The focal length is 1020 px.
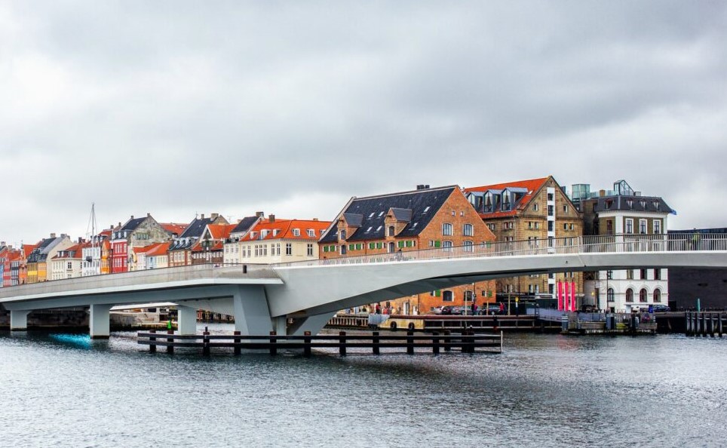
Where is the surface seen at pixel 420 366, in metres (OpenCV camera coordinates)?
(3.36, 8.39, 60.06)

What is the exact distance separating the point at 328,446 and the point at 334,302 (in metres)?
35.3

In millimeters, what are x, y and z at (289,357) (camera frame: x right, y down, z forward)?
(-4820, 8686, 66000)

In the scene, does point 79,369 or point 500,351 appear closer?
point 79,369

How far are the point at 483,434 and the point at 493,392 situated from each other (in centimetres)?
1115

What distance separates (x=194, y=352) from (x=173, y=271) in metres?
6.14

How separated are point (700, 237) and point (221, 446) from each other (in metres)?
28.0

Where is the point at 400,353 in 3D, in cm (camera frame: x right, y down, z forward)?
(256, 888, 6981)

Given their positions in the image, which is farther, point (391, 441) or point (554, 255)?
point (554, 255)

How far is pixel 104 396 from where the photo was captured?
4731 centimetres

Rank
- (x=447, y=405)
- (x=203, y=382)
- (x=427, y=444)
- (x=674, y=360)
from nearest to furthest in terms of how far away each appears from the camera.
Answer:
(x=427, y=444) < (x=447, y=405) < (x=203, y=382) < (x=674, y=360)

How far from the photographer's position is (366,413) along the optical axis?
41.2 metres

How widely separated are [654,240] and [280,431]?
23592 mm

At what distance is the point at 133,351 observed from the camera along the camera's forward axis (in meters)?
73.6

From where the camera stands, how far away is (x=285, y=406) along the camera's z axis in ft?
142

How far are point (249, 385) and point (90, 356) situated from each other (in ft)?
76.6

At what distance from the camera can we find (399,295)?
68.6 meters

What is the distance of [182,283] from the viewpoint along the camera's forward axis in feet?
235

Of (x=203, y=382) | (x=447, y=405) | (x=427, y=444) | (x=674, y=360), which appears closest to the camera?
(x=427, y=444)

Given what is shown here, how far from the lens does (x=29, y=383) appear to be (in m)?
53.1

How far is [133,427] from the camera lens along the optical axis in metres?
38.6

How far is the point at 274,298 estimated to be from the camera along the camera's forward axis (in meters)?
72.6

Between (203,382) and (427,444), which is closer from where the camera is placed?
(427,444)
